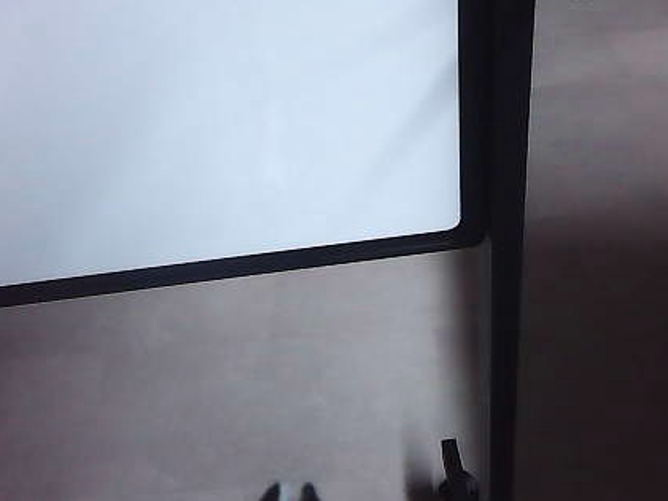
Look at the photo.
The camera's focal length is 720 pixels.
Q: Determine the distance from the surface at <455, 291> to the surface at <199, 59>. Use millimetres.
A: 1189
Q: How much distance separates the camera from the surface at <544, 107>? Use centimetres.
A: 202.7
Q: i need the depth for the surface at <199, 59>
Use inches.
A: 15.2
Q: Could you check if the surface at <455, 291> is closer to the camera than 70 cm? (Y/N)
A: N
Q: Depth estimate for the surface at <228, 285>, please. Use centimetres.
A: 161.8
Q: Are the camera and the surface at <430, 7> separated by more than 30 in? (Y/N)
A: N
